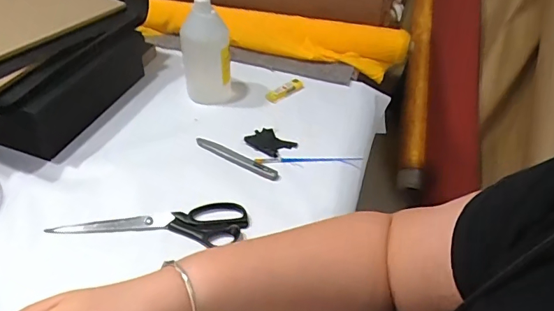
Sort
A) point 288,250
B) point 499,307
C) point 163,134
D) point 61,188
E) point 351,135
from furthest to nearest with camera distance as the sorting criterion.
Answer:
point 351,135, point 163,134, point 61,188, point 288,250, point 499,307

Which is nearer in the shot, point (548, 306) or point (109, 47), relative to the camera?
point (548, 306)

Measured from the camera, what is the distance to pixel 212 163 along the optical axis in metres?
0.66

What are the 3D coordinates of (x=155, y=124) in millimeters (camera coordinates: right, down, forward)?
(-197, -51, 710)

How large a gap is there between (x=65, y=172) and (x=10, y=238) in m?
0.11

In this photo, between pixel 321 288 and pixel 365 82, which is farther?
pixel 365 82

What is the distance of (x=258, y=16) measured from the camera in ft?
2.96

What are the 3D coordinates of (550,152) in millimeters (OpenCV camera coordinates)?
(1269, -13, 2028)

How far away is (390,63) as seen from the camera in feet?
2.99

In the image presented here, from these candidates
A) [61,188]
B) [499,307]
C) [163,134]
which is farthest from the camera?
[163,134]

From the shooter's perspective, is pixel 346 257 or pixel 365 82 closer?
pixel 346 257

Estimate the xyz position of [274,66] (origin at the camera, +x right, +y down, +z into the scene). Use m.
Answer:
(-0.005, -0.171, 0.847)

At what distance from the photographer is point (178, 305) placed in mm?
297

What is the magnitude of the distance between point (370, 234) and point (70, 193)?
0.42m

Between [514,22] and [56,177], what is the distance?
5.031 feet

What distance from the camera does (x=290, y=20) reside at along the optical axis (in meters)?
0.91

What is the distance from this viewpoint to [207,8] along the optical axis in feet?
2.12

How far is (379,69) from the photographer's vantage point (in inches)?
34.40

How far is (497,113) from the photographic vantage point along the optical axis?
5.631 ft

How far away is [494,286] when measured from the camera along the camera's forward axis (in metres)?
0.25

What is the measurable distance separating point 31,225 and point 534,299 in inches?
21.84

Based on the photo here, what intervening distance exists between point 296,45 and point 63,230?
523mm
